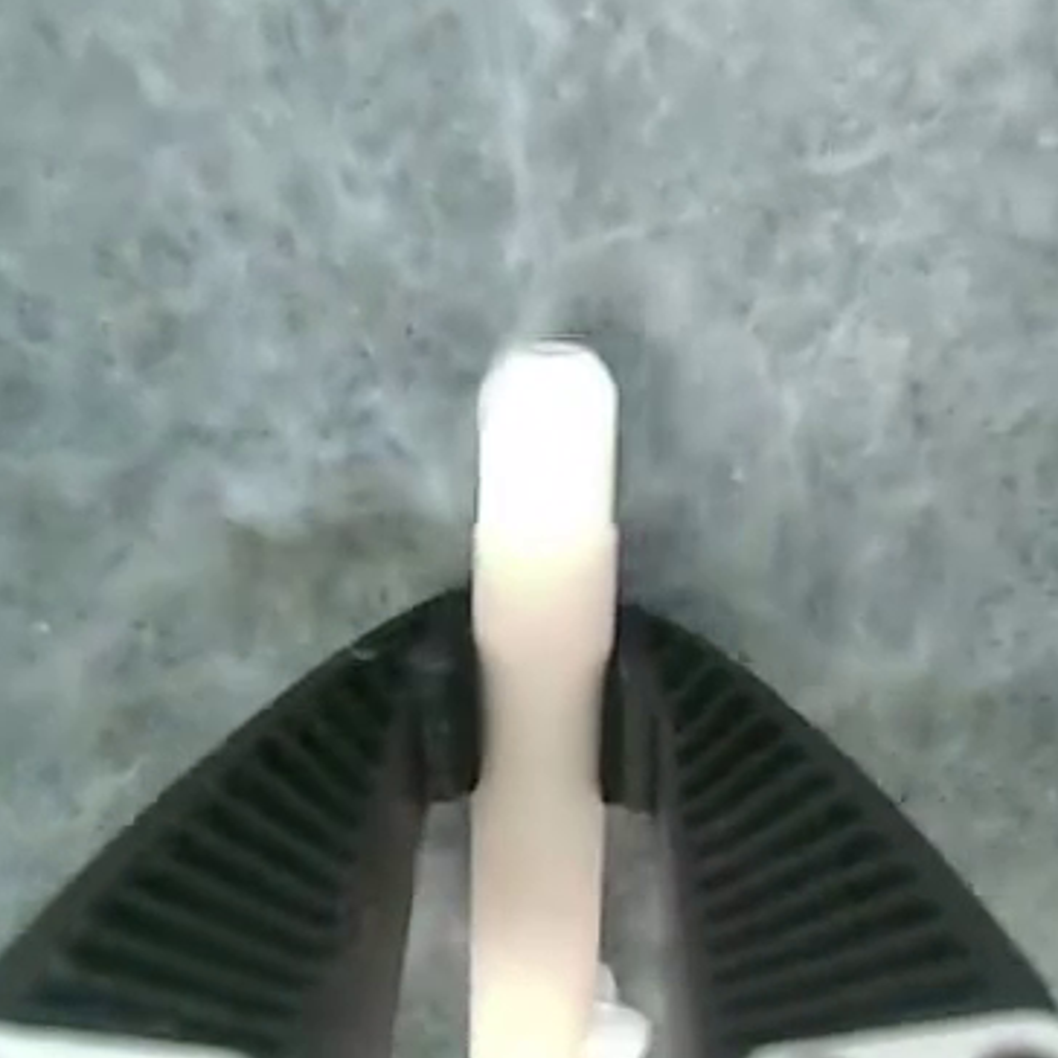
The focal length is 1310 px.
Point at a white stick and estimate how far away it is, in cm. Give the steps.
Location: (544, 576)
Edge pixels: (483, 735), (596, 735)
Size in the image = 596 - 483 = 113 px
Physical size ≈ 1.0 cm
Depth = focal length · physical size / size in the image = 1310 · 1.0 / 113 = 11.6 cm
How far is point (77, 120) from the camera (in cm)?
11.7
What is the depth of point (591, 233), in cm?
11.9
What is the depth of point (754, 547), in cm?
12.6
